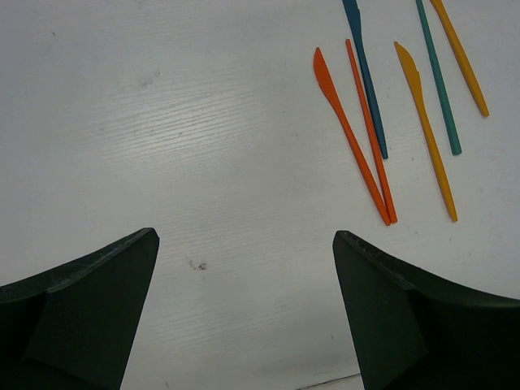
Question: In the camera's view, shifting the gripper which way, left or right, would narrow the sideways gap to the teal stick at (x=437, y=75)?
(A) left (B) right
Answer: B

Question: A sideways reach starts at the yellow-orange knife at (x=407, y=61) and ends at the orange stick at (x=322, y=72). Which image direction is that, right or left?
(A) right (B) left
Answer: B

Question: Would cropping away the right half of this picture keep the yellow-orange knife at (x=407, y=61) in view?
(A) no (B) yes
Answer: A

Question: A cursor meant for the orange stick at (x=322, y=72) was placed on the teal stick at (x=437, y=75) by mistake. Which direction, as seen in this photo, corrects it: left or right?
(A) left (B) right
Answer: A

